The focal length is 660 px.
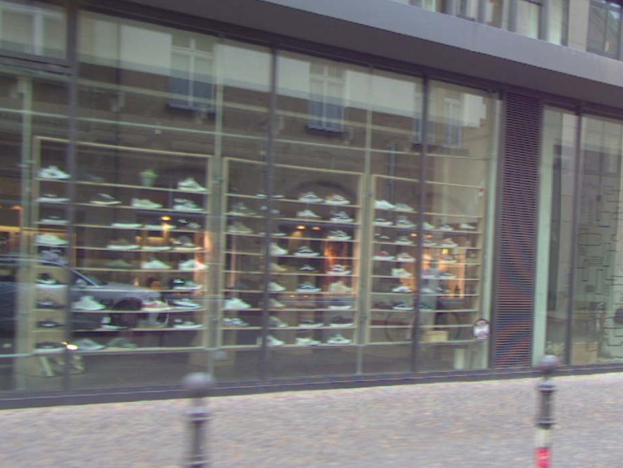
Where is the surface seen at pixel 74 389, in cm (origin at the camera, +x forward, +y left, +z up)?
(634, 228, -144)

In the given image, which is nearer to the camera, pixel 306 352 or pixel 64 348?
pixel 64 348

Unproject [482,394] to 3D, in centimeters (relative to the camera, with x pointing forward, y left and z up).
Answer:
(726, -192, -173)

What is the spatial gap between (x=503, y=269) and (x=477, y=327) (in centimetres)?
86

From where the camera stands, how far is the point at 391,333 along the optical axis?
32.4 feet

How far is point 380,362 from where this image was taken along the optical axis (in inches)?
339

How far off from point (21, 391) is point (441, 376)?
4.86m

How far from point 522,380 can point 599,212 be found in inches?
173

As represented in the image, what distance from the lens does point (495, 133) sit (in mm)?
8989

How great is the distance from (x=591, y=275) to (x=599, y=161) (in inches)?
75.5

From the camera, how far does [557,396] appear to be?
24.2ft

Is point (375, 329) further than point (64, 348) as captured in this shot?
Yes

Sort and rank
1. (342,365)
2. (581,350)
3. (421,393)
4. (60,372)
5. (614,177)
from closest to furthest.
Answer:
1. (60,372)
2. (421,393)
3. (342,365)
4. (581,350)
5. (614,177)

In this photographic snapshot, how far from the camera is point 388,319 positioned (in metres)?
9.89

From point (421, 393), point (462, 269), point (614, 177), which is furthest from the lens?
point (614, 177)

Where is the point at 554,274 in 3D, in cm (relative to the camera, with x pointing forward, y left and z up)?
(1227, -458, -74)

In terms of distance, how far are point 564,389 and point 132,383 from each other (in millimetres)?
4953

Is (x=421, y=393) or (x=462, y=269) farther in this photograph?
(x=462, y=269)

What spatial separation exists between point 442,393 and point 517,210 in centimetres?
301

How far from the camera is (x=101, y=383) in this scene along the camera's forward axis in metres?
6.40

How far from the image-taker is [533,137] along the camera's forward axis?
9092 millimetres

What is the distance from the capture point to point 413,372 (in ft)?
26.7

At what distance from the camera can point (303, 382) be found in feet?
24.5
